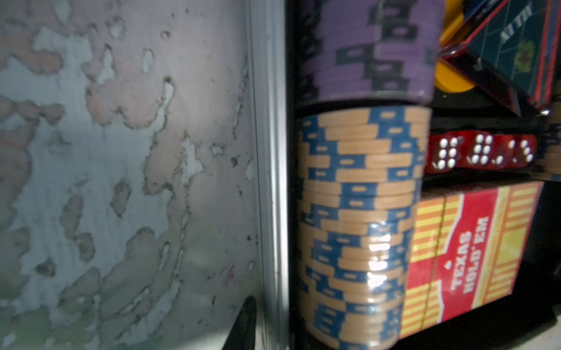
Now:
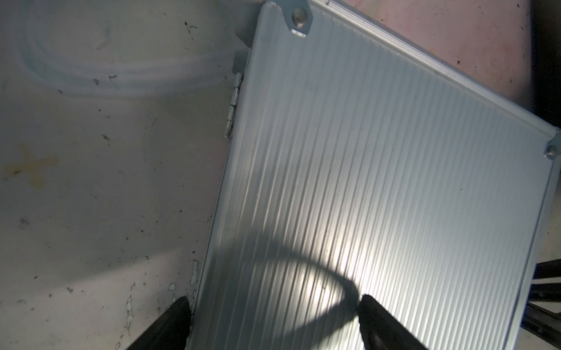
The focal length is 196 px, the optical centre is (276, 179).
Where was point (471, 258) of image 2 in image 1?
out of view
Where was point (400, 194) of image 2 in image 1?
out of view
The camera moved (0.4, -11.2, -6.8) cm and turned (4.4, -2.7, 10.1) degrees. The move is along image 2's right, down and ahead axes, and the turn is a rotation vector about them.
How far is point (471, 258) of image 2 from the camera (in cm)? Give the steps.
In image 1: out of view, so can't triangulate
Depth by eye: about 11.3 cm
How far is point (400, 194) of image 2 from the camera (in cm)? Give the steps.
In image 1: out of view, so can't triangulate
Depth by eye: about 9.8 cm
